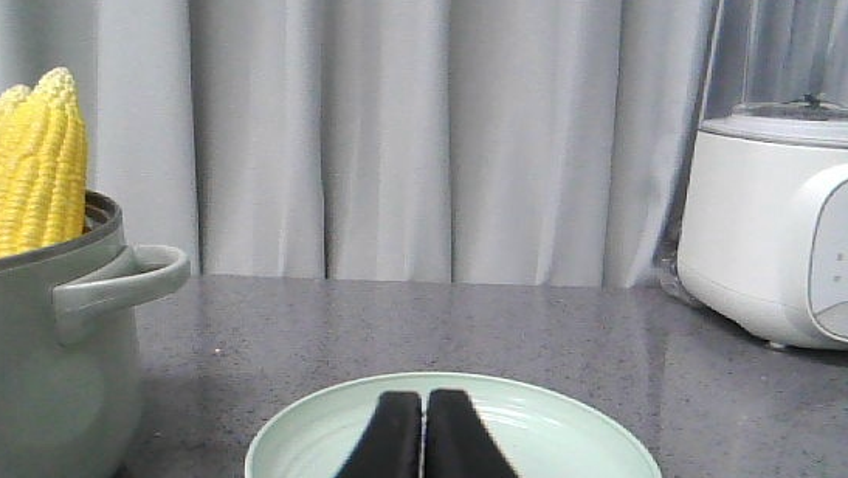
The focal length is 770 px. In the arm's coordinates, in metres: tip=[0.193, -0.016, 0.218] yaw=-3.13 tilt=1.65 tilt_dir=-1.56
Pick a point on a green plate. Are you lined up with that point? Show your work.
Green plate: at (552, 457)
Spot straight below the gripper: below the picture
Offset right in the picture ~ 0.077 m
Offset up in the picture ~ 0.262 m
Picture right, in the arm's axes = (cos(yaw), sin(yaw)) = (cos(-3.13), sin(-3.13)) = (-1.000, -0.012)
Picture up, in the arm's axes = (-sin(yaw), cos(yaw)) = (0.012, -1.000)
Move = offset right * picture right + offset up * picture up = 0.077 * (-1.000, -0.012) + 0.262 * (0.012, -1.000) = (-0.074, -0.263) m
Target = tip + move = (0.193, -0.016) + (-0.074, -0.263) = (0.119, -0.279) m
Distance to move = sqrt((-0.074)**2 + (-0.263)**2) = 0.273 m
Lined up (within 0.02 m)? 0.273 >= 0.02, so no
